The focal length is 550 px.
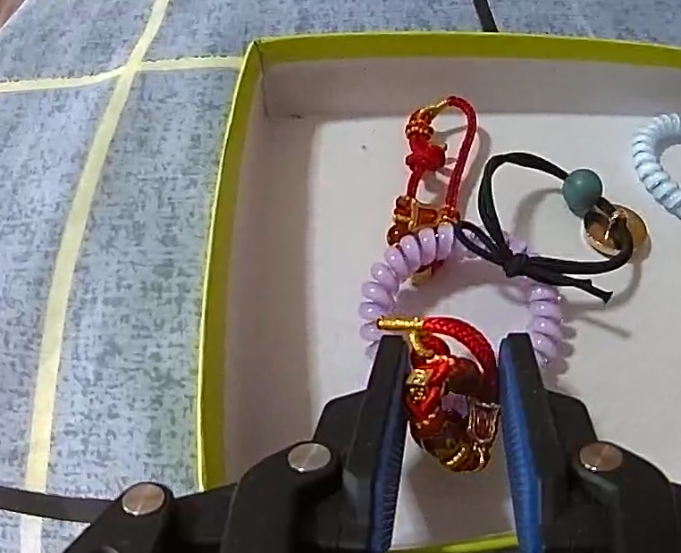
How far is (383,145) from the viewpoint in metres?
0.183

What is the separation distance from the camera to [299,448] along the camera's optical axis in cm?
8.1

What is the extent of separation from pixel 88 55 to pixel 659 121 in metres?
0.244

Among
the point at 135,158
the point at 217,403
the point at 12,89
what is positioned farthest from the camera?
the point at 12,89

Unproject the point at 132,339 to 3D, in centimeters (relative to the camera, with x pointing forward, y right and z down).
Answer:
(14.8, -5.9, 1.9)

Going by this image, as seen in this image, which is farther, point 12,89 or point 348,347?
point 12,89

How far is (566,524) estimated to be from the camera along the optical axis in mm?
65

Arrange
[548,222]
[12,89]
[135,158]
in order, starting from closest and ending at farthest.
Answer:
1. [548,222]
2. [135,158]
3. [12,89]

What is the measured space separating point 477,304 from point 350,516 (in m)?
0.091

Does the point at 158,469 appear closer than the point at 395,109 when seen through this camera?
Yes

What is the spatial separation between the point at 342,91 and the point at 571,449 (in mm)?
144

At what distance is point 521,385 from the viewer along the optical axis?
0.310ft

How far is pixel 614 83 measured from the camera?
17.7 centimetres

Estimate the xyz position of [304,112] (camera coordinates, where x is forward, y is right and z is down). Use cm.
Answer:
(18.8, -1.4, -5.7)

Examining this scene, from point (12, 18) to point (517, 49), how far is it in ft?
0.854

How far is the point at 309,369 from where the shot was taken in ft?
0.467

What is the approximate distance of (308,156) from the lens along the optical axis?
18.1cm

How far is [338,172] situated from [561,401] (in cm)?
11.1

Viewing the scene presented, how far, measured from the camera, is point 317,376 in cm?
14.1

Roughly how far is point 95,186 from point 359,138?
9.5 centimetres

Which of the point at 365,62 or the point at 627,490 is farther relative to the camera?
the point at 365,62

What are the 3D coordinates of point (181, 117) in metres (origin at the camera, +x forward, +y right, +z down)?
(0.193, -0.061, -0.057)

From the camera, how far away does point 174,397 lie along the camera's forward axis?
14.0 centimetres
